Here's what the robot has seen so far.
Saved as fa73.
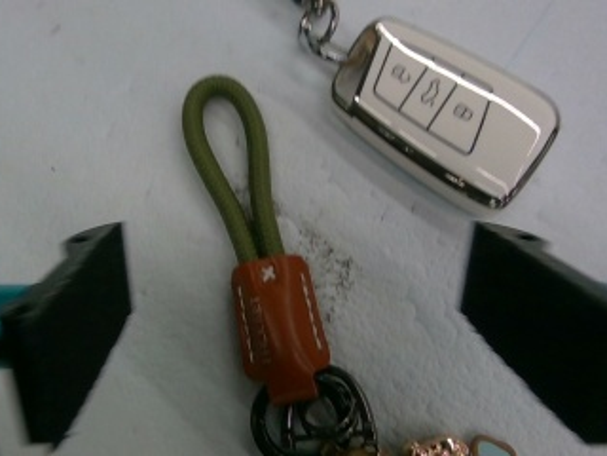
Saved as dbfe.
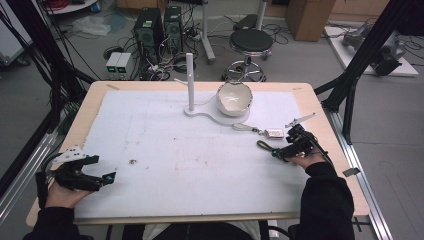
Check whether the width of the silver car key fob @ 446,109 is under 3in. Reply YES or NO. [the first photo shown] YES.
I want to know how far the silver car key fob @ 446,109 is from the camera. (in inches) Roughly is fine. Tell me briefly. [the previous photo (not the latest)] Estimated at 5in.
